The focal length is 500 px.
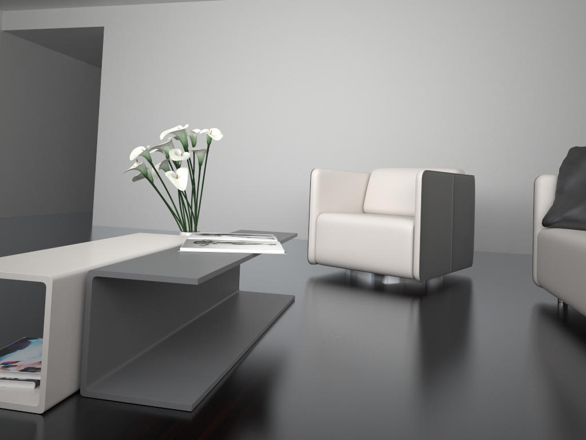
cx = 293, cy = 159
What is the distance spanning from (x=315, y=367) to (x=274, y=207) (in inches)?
144

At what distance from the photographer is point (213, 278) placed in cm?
213

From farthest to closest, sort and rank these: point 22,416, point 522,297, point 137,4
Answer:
point 137,4 > point 522,297 > point 22,416

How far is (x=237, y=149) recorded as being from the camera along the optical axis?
530 cm

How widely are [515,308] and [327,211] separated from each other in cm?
125

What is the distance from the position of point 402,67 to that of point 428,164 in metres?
0.98

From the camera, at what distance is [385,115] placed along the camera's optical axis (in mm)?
4961

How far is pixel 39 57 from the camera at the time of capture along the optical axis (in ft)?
22.0

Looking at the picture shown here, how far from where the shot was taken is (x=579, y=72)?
4574 mm

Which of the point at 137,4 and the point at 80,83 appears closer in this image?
the point at 137,4

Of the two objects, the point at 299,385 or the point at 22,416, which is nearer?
the point at 22,416

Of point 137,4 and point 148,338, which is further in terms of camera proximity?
point 137,4

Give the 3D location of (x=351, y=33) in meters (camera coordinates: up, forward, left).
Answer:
(1.27, 5.09, -0.59)

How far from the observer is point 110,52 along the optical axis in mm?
5726

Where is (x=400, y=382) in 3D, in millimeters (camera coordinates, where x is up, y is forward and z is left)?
(-635, 1434, -307)

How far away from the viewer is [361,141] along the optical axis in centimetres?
500

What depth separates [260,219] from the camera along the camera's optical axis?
5198 mm

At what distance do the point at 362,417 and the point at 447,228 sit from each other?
6.41 feet

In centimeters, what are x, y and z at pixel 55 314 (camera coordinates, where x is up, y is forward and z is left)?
(-36, 118, 56)

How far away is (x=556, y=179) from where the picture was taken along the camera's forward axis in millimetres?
2702

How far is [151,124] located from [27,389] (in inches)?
177

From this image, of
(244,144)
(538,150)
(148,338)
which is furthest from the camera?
(244,144)

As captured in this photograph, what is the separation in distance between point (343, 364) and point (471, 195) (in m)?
2.09
